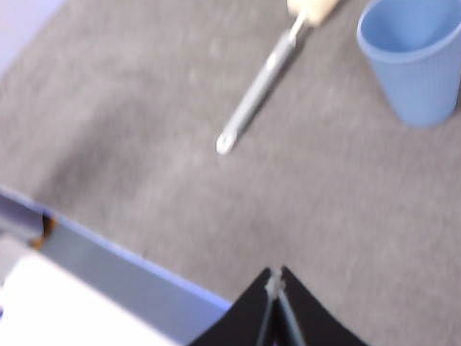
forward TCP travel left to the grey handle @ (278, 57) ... 0.41 metres
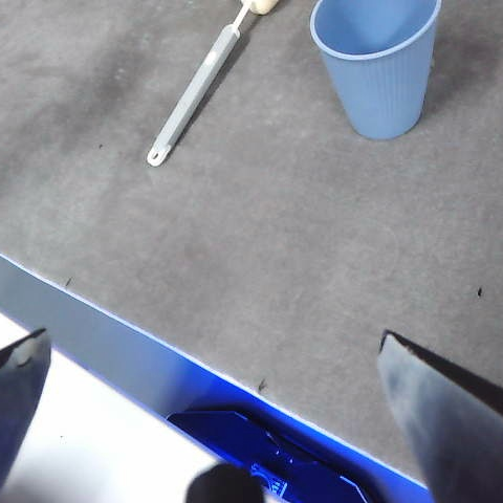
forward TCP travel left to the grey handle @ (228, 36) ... 0.41 metres
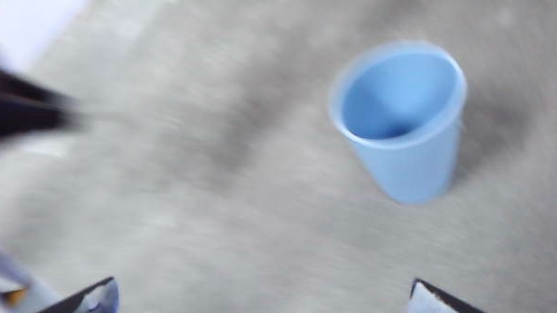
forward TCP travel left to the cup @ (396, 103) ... 0.22 metres
